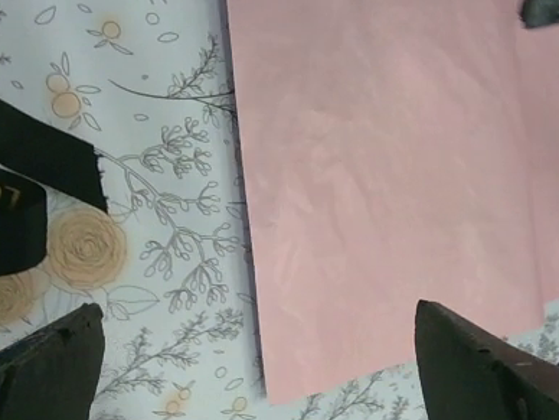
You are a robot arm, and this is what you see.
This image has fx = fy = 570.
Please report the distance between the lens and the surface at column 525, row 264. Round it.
Close to 18in.

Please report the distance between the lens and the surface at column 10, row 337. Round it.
Close to 9in.

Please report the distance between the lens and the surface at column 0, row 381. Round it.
Close to 4in.

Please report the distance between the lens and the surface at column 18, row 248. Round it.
Close to 9in.

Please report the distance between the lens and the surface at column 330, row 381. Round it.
Close to 13in.

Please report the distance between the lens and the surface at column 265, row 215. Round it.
Close to 12in.

